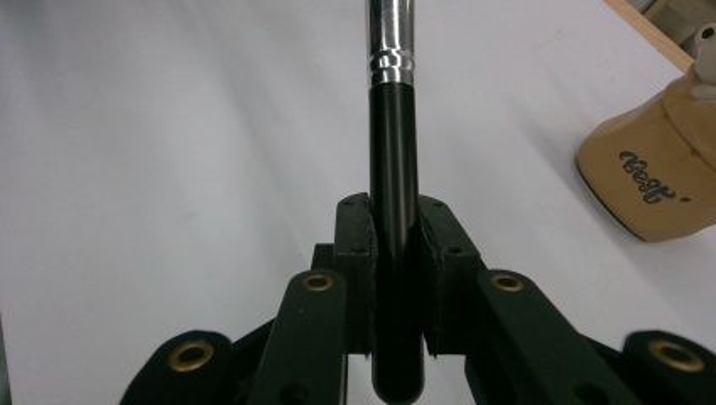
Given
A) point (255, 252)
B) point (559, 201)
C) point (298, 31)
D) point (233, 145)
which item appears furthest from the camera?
point (298, 31)

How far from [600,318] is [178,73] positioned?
264 millimetres

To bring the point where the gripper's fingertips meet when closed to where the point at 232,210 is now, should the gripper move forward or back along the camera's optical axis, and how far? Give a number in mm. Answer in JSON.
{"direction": "forward", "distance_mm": 61}

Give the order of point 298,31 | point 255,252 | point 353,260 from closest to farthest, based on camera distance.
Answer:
point 353,260 < point 255,252 < point 298,31

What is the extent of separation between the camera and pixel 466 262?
0.067 metres

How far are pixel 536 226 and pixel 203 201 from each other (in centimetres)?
17.9

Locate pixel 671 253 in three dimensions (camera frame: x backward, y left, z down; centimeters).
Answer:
(-22.2, -19.2, 3.2)

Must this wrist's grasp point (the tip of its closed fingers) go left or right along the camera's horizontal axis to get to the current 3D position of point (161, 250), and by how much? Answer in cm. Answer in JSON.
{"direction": "left", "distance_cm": 9.3}

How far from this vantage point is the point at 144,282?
150 millimetres

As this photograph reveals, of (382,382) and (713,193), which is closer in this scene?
(382,382)

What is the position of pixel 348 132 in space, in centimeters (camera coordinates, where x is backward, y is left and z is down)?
(-21.3, 0.5, -4.1)

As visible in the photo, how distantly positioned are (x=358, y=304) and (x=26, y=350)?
0.455ft

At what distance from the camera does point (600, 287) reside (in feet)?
0.651

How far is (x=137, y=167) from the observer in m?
0.173

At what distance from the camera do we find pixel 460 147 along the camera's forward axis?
22.7 cm

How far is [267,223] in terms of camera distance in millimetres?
175

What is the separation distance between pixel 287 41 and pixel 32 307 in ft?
0.635

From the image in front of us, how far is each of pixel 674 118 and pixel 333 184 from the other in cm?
17.6

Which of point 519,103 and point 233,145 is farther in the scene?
point 519,103

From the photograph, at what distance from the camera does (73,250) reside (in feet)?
0.492

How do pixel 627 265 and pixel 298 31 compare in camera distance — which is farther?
pixel 298 31

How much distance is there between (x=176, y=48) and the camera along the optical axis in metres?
0.215

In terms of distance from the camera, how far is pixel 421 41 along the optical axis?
0.271 meters

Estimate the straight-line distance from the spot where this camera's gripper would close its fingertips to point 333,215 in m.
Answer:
0.075

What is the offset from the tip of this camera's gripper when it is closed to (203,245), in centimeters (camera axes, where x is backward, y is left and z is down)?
(-5.0, 7.7, 1.3)

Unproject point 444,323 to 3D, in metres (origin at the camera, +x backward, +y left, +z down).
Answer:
(-0.068, -0.016, 0.023)

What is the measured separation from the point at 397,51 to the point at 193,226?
12.7cm
